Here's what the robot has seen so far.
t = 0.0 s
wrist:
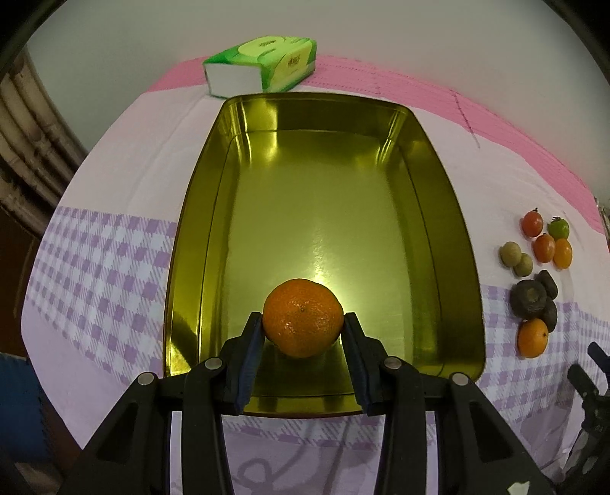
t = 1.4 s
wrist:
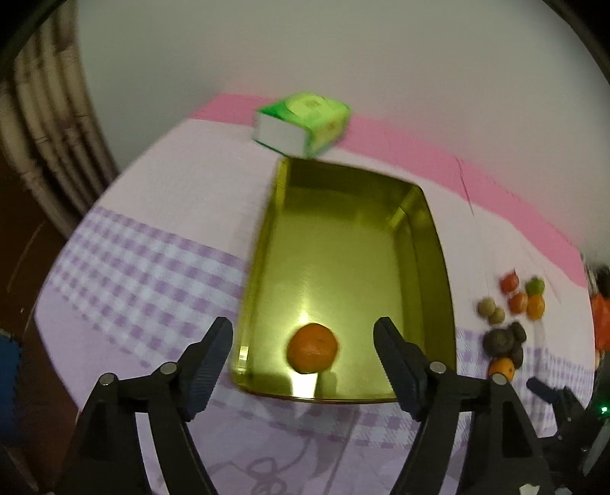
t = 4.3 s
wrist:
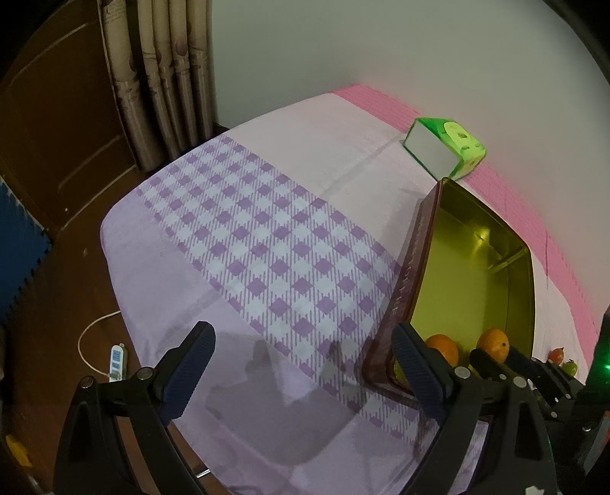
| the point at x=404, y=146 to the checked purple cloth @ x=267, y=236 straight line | 27.4 cm. |
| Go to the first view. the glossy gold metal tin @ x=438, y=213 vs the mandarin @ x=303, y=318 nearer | The mandarin. |
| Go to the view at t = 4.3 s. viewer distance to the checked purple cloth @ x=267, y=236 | 21.4 cm. |
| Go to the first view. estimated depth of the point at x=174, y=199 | 18.2 cm. |
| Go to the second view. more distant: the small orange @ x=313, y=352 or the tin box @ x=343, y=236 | The tin box. |
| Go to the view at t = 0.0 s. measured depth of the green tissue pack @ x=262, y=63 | 18.5 cm. |
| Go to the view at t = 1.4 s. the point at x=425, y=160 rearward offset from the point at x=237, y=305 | 17.8 cm. |
